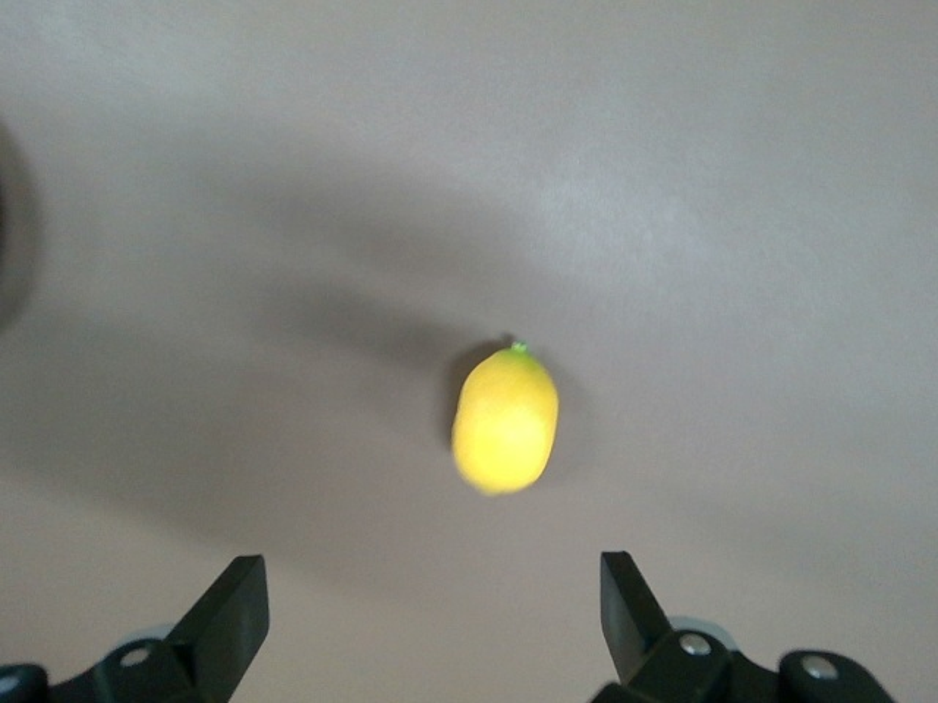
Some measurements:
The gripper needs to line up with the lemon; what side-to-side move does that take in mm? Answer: 31 millimeters to the right.
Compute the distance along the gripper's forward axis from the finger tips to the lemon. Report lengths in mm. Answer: About 153 millimeters.
